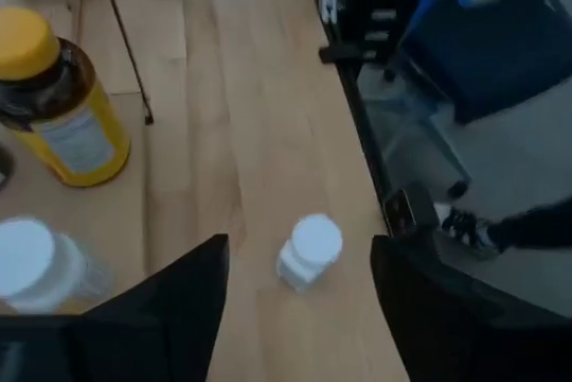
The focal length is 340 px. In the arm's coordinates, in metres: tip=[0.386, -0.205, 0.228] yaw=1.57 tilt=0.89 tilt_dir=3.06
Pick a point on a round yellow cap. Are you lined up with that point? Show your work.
Round yellow cap: pixel (10, 40)
Spot straight below the gripper: (262, 344)
Error right in the image ≈ -0.161 m
Error up in the image ≈ 0.137 m
Image right, in the arm's axes = (cos(yaw), sin(yaw)) = (cos(1.57), sin(1.57)) = (0.001, 1.000)
Image up, in the arm's axes = (-sin(yaw), cos(yaw)) = (-1.000, 0.001)
Move = error right * image right + error up * image up = -0.161 * (0.001, 1.000) + 0.137 * (-1.000, 0.001) = (-0.137, -0.161) m
New position = tip + move = (0.386, -0.205) + (-0.137, -0.161) = (0.249, -0.366) m
Distance to move = sqrt((-0.137)^2 + (-0.161)^2) = 0.211 m
Lined up (within 0.02 m)? 0.211 >= 0.02, so no
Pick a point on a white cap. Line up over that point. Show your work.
White cap: pixel (316, 237)
Spot straight below the gripper: (262, 344)
Error right in the image ≈ 0.035 m
Error up in the image ≈ 0.068 m
Image right, in the arm's axes = (cos(yaw), sin(yaw)) = (cos(1.57), sin(1.57)) = (0.001, 1.000)
Image up, in the arm's axes = (-sin(yaw), cos(yaw)) = (-1.000, 0.001)
Move = error right * image right + error up * image up = 0.035 * (0.001, 1.000) + 0.068 * (-1.000, 0.001) = (-0.068, 0.035) m
New position = tip + move = (0.386, -0.205) + (-0.068, 0.035) = (0.318, -0.170) m
Distance to move = sqrt((-0.068)^2 + 0.035^2) = 0.076 m
Lined up already (within 0.02 m)? 0.076 >= 0.02, so no
